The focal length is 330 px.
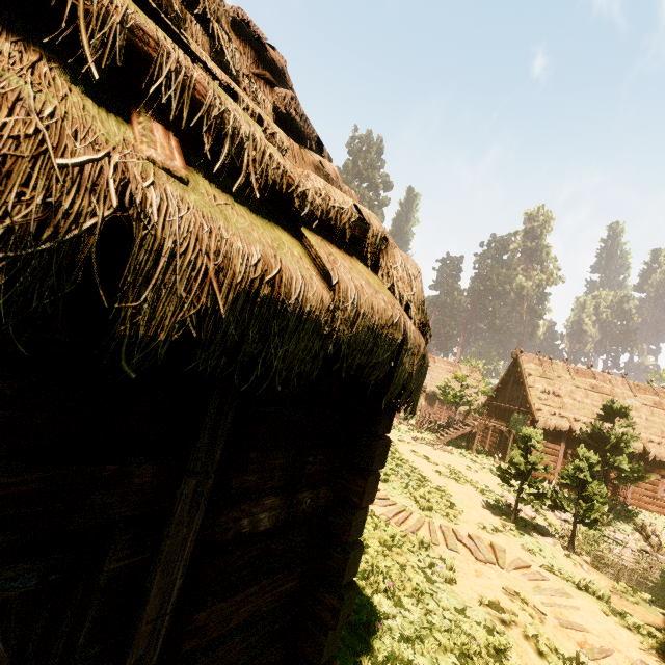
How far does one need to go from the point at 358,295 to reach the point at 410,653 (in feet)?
17.7

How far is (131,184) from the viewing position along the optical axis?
0.97m

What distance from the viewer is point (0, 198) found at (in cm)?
73

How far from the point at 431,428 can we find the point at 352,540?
2586cm

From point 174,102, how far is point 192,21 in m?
1.44

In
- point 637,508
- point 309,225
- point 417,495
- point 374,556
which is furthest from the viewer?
point 637,508

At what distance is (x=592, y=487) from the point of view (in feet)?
39.0

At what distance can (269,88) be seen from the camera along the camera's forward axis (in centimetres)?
346

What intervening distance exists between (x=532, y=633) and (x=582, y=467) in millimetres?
7870

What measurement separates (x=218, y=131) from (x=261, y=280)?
721 mm

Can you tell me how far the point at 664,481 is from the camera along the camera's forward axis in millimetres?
19391

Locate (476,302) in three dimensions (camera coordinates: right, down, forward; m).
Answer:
(34.38, -7.07, 79.44)

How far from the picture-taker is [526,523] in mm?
13352

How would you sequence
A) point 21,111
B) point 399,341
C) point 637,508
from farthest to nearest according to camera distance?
point 637,508
point 399,341
point 21,111

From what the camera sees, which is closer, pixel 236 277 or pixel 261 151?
pixel 236 277

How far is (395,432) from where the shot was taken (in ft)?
72.8

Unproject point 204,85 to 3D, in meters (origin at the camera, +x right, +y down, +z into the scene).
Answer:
(-0.58, -1.12, 1.50)

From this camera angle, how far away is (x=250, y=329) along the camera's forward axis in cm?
140

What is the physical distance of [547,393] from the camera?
71.8 feet

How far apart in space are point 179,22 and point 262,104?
0.71 m

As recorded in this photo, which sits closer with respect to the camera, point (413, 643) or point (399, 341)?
point (399, 341)

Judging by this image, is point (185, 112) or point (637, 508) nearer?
point (185, 112)

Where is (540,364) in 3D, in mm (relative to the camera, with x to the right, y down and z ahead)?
(15057, 2290, 24031)
